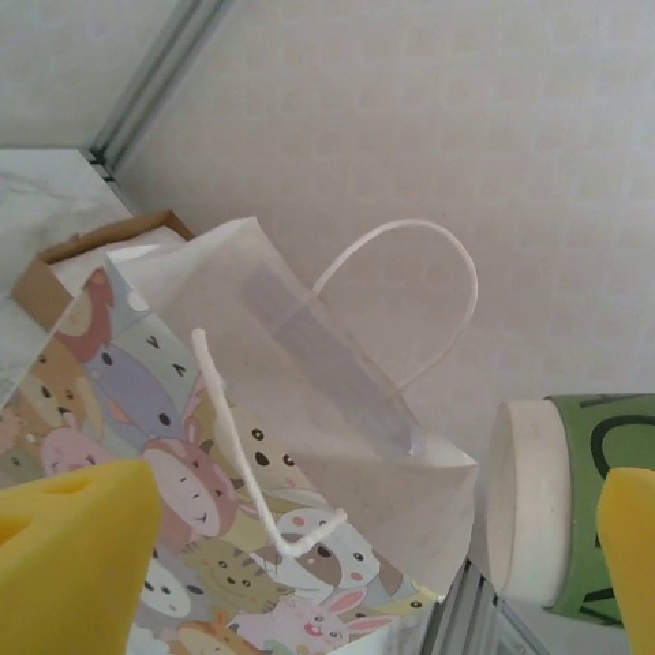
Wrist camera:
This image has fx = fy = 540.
Quick one: gripper-relative move to the bag @ (259, 569), all three components? I need it in centimetres. Tell me briefly.

Move 5.7 cm to the left, 15.0 cm down and 9.1 cm forward.

